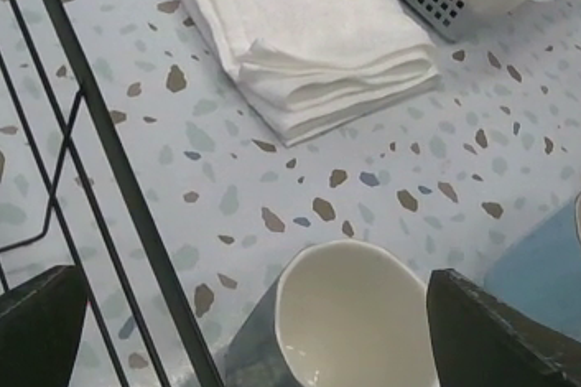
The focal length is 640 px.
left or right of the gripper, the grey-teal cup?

Right

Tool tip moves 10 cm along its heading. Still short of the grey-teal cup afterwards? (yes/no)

No

